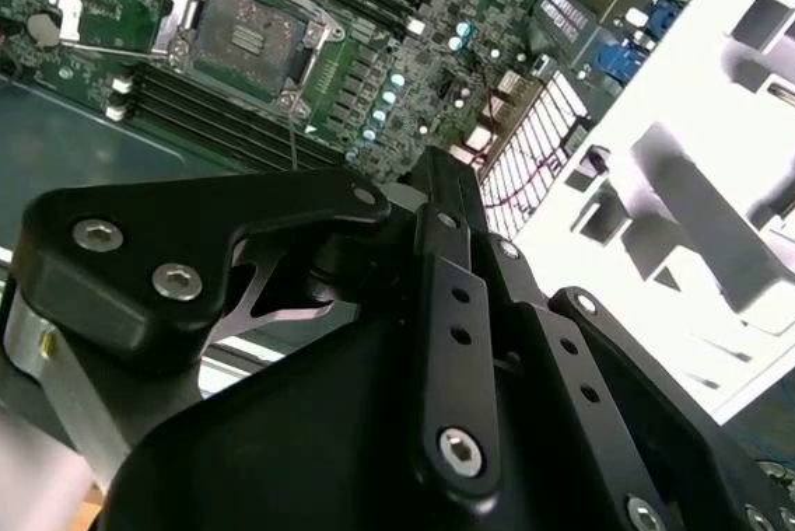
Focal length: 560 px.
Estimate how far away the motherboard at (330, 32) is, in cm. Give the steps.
True size ≈ 31.9 cm
Opposite edges: (7, 32), (528, 32)
Size in pixels = 528 - 7 = 521 px
Distance from the camera = focal length × true size / size in pixels = 560 × 31.9 / 521 = 34.3 cm
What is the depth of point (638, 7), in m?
0.214
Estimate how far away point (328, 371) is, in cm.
7.7
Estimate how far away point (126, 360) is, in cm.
7.2
